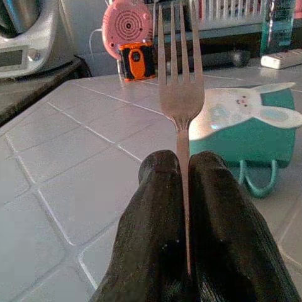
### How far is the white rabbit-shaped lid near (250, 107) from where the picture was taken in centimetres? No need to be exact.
21

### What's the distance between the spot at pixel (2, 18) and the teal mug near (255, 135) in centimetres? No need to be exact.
89

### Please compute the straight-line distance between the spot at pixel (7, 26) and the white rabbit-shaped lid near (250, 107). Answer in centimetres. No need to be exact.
88

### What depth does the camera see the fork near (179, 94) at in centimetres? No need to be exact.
13

